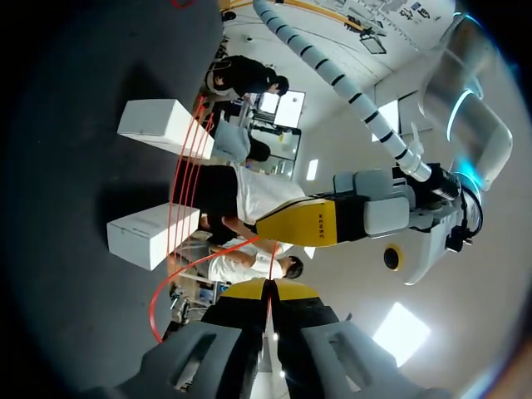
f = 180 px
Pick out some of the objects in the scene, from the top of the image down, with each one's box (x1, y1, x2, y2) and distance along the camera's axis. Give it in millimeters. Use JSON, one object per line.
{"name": "computer monitor", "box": [273, 91, 305, 128], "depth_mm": 2292}
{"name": "white box", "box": [117, 99, 214, 159], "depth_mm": 201}
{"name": "white box", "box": [107, 204, 200, 270], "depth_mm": 222}

